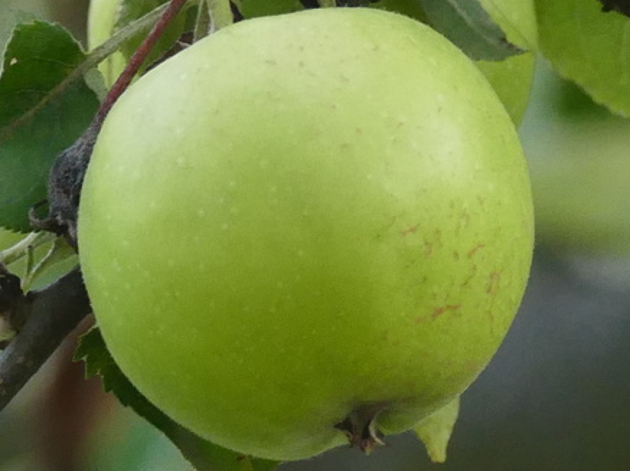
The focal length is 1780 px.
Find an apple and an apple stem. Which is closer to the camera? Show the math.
Apple: pixel (307, 229), depth ≈ 26.2 cm
Apple stem: pixel (150, 41), depth ≈ 30.5 cm
Comparison: 26.2 < 30.5
Closer to the camera: apple
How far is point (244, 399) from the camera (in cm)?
27.4
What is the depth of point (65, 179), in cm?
30.2
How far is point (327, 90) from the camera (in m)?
0.27
